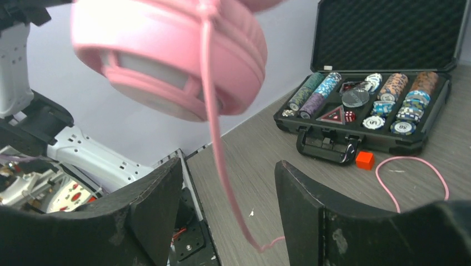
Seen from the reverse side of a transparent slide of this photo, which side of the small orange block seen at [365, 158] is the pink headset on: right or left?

right

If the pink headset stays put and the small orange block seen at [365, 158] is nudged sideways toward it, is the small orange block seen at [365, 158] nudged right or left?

left

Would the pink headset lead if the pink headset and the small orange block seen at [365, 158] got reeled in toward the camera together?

yes

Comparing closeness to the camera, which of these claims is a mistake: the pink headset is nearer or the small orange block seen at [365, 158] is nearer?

the small orange block is nearer

